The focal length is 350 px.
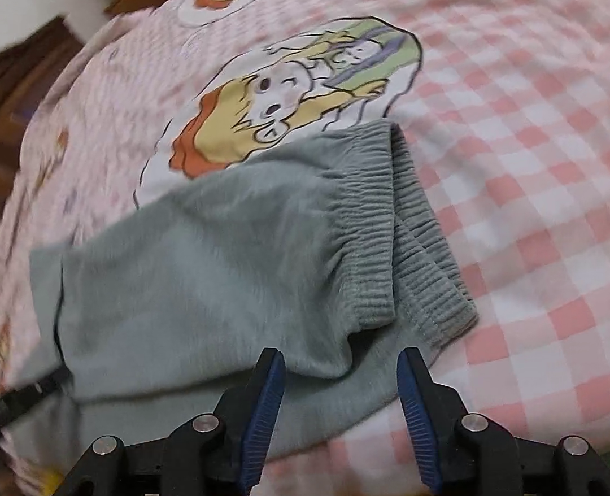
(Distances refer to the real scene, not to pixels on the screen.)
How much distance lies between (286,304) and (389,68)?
0.204 metres

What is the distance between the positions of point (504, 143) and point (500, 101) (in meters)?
0.040

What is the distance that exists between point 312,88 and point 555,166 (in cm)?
21.4

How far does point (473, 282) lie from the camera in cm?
14.1

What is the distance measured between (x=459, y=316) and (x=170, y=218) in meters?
0.215

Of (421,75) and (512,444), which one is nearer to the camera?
(512,444)

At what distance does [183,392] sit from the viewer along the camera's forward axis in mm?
193

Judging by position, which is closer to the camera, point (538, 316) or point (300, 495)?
point (538, 316)

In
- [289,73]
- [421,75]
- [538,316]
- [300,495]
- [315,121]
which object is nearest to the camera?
[538,316]

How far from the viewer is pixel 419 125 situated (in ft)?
0.648

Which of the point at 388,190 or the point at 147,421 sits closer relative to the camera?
the point at 388,190

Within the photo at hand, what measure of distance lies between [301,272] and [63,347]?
0.287 metres

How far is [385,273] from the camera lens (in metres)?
0.147

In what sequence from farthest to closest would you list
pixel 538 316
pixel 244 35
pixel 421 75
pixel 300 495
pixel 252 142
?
pixel 244 35
pixel 252 142
pixel 421 75
pixel 300 495
pixel 538 316

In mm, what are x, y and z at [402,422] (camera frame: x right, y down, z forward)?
(38, 71, 125)

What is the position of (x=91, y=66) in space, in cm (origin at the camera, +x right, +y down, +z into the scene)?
(-71.6, -59.7, 86.7)

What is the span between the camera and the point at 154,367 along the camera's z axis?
206 millimetres

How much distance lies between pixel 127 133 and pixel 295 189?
1.513 ft

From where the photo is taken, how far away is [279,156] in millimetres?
219

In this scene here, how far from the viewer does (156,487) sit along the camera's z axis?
63mm

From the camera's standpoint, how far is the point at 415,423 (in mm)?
84

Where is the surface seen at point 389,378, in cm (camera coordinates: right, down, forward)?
(3.5, 5.4, 13.5)

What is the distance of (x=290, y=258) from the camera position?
0.180m
